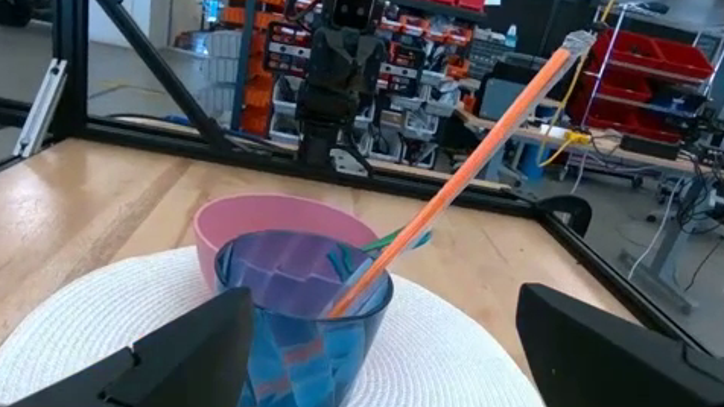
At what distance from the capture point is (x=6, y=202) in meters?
0.472

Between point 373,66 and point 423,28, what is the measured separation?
176.5 centimetres

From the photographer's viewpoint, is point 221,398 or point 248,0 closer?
point 221,398

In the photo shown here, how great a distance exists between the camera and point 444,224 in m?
0.694

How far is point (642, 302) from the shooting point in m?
0.552

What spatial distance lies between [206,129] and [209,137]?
12 millimetres

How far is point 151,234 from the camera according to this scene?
479 millimetres

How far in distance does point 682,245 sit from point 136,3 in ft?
15.644

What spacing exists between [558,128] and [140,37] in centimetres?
221.7

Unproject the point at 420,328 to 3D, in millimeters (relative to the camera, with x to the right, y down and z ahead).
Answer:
(50, 109, 425)

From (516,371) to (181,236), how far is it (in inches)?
13.26

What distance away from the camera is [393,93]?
226.4cm

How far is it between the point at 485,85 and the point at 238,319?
7.799ft

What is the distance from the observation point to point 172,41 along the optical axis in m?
4.744

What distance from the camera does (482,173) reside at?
107.69 inches

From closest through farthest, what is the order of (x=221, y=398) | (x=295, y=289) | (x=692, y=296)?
(x=221, y=398) < (x=295, y=289) < (x=692, y=296)

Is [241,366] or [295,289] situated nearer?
[241,366]

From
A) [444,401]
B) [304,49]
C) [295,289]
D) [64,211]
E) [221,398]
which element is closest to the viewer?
[221,398]

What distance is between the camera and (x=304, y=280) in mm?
283

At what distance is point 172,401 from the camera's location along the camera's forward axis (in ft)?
0.212

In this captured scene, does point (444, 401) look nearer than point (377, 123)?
Yes

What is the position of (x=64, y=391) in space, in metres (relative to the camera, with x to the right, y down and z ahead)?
(-0.037, 0.023, 0.058)

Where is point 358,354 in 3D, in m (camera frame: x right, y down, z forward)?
(-0.002, 0.071, 0.229)
